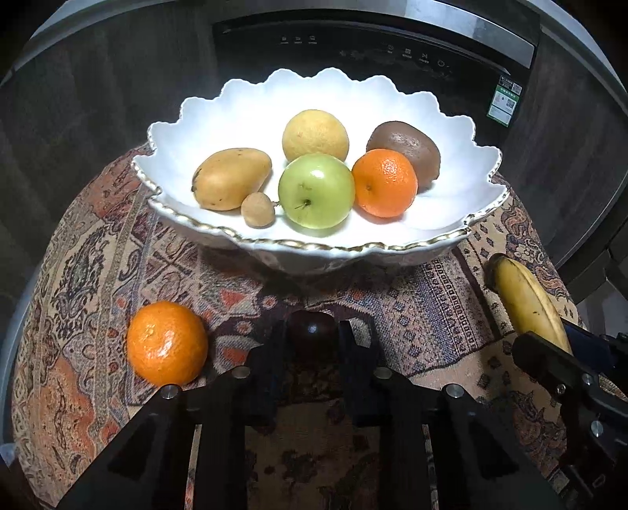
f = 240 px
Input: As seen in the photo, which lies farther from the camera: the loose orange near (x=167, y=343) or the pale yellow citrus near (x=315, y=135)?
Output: pale yellow citrus
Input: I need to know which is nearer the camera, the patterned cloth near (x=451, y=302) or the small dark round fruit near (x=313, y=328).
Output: small dark round fruit
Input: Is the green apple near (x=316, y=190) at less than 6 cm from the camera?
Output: No.
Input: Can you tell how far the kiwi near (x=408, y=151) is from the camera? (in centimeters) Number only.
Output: 15.2
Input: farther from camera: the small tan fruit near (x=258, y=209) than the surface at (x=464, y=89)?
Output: No.
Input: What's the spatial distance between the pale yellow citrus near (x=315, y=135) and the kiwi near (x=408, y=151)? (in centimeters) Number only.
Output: 6.9
